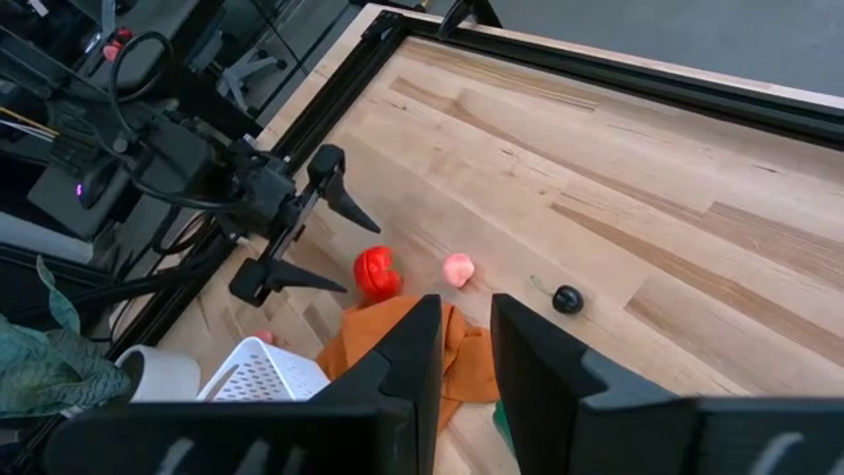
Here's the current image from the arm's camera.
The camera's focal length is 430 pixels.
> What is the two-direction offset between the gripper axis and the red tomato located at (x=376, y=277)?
left: 2.6 in, then down: 5.4 in
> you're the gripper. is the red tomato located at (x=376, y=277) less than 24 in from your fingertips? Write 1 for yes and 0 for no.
1
